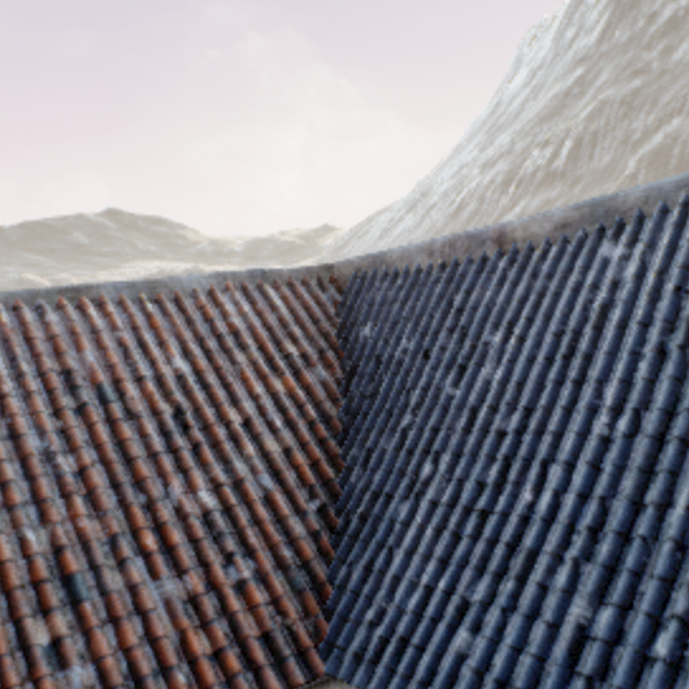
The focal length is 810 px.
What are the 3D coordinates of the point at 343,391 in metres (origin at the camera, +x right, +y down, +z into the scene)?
(0.00, 0.48, 7.84)

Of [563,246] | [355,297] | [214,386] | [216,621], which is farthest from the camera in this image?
[355,297]

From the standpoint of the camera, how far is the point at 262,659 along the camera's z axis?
5499 mm

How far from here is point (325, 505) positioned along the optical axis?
671 cm

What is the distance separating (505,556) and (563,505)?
48 cm

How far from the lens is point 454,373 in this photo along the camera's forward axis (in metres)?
6.50

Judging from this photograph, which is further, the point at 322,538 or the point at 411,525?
the point at 322,538

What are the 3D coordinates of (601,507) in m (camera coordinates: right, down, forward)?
(1.51, 0.97, 4.61)

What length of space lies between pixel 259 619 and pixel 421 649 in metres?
1.32

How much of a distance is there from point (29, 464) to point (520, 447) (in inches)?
144

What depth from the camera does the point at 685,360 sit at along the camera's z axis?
4748 mm

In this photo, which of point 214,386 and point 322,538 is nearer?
point 322,538

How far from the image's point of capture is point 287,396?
764 centimetres

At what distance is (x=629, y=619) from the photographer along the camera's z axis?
408 centimetres

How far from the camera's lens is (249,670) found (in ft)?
18.0

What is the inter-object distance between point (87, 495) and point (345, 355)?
294 cm

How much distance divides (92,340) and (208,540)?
7.71 ft

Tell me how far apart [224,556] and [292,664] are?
101cm

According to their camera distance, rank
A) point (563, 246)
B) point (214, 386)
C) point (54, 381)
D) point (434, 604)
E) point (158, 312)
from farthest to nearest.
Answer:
1. point (158, 312)
2. point (214, 386)
3. point (54, 381)
4. point (563, 246)
5. point (434, 604)

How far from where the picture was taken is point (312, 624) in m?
5.86

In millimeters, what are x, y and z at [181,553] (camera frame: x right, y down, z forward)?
(-1197, 1566, 5964)

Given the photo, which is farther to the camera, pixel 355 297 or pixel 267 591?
pixel 355 297

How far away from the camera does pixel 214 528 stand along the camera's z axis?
20.5 ft
